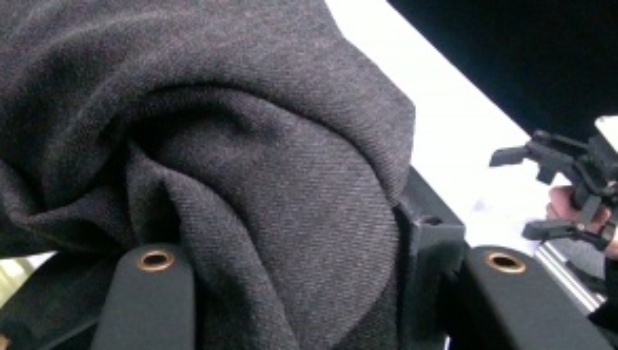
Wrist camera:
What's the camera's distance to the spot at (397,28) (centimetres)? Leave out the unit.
71.1
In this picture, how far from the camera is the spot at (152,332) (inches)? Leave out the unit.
2.2
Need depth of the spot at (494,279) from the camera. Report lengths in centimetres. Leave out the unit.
7.3
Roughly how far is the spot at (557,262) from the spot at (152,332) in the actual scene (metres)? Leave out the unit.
0.704
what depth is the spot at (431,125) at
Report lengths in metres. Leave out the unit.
0.640
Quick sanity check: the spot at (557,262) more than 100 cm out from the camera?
no
